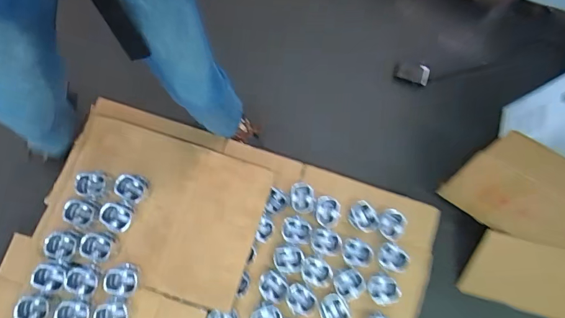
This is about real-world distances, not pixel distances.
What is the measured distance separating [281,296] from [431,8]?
1098mm

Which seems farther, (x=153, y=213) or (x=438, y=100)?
(x=438, y=100)

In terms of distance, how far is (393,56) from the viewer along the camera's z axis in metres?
1.219

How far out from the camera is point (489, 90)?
1118 mm

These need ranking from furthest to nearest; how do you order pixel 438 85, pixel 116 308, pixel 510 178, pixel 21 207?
pixel 438 85
pixel 21 207
pixel 510 178
pixel 116 308

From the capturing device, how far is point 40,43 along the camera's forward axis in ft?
1.825

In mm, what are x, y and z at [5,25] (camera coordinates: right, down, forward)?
(-385, -185, 499)

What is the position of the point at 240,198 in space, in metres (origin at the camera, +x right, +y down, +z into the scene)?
(-0.107, 0.101, 0.917)

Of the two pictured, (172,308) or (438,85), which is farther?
(438,85)

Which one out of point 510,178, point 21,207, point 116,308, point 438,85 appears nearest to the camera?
point 116,308

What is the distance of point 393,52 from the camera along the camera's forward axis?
1.220 metres

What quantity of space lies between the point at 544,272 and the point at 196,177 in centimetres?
87.5

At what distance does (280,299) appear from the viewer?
899 millimetres

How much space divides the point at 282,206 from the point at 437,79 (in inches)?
27.49

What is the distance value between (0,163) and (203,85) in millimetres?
746

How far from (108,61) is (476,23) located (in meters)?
1.189

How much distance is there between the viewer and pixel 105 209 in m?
0.893

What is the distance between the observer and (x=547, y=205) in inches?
33.80

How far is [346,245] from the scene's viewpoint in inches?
37.57

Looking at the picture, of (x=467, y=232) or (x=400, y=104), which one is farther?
(x=400, y=104)

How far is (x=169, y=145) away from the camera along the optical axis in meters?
0.969

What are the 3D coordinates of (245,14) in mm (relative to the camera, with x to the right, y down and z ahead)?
(-109, -425, 1056)

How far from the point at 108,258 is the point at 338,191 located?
1.991 feet
